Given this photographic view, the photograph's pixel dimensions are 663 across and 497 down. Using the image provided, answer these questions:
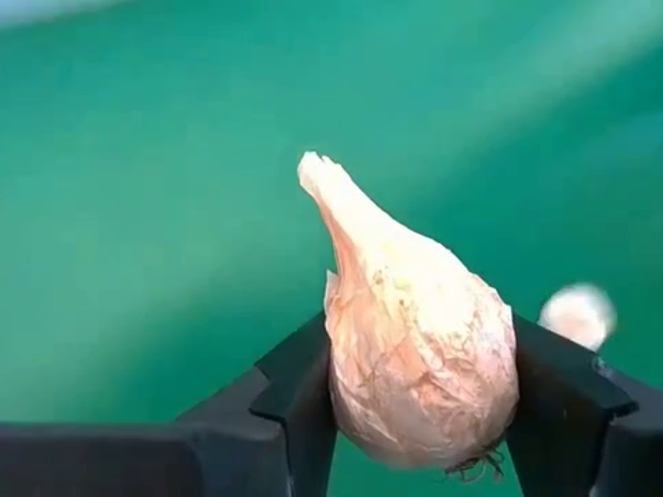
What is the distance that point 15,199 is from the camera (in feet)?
0.613

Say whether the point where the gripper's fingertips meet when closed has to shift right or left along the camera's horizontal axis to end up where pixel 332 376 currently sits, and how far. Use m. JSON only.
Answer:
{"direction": "left", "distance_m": 0.019}

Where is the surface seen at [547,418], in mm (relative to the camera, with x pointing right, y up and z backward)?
(34, -27, -68)

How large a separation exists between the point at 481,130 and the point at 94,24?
0.204m

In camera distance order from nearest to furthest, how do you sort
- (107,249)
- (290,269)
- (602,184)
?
(107,249)
(290,269)
(602,184)

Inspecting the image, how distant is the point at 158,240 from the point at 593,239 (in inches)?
10.18

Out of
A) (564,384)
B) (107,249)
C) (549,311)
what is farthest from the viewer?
(549,311)

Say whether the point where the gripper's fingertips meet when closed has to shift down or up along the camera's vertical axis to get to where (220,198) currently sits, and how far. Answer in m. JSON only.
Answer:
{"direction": "up", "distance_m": 0.043}

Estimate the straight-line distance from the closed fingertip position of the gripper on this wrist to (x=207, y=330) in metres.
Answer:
0.120

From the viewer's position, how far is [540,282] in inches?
10.29

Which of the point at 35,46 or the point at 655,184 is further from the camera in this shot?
the point at 655,184

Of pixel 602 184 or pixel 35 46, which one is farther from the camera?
pixel 602 184

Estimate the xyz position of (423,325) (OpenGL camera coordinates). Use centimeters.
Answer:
(1.5, -1.3, -7.4)

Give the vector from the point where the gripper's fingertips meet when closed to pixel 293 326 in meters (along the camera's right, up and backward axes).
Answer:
(-0.036, -0.017, -0.105)

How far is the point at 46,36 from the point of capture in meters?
0.198

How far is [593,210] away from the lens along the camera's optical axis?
0.927 feet

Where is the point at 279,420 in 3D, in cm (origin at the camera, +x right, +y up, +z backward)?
(-0.7, -2.3, -6.0)

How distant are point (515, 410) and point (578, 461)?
0.019 meters

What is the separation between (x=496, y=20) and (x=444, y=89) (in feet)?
0.226

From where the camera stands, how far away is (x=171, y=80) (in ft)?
0.693

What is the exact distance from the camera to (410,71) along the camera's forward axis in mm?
252

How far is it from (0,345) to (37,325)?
0.045ft

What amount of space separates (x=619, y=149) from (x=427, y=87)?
0.510 feet

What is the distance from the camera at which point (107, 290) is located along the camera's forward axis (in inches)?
7.57

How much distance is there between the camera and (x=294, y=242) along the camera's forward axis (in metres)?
0.219

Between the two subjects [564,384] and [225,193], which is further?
[225,193]

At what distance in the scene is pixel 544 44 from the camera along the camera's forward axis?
28.9 centimetres
